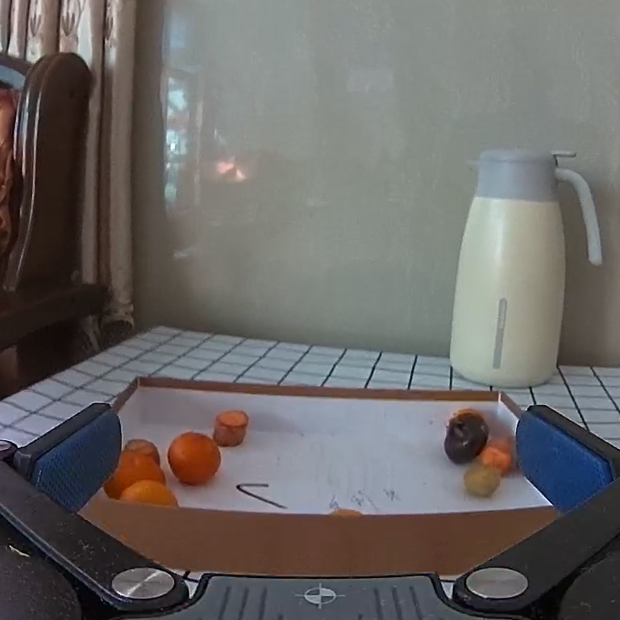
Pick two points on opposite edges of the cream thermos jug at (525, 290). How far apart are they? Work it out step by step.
Actual size ≈ 27.1 cm
Edge pixels: (512, 385), (545, 152)
Apparent size = √((545 − 512)² + (385 − 152)²) = 235 px
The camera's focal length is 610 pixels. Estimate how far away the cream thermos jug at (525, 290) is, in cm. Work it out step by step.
Depth = focal length × actual size / apparent size = 610 × 27.1 / 235 = 70.3 cm
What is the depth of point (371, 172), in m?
0.829
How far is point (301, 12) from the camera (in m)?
0.823
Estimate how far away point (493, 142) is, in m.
0.787
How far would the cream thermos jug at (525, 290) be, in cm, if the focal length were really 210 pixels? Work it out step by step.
Depth = focal length × actual size / apparent size = 210 × 27.1 / 235 = 24.2 cm
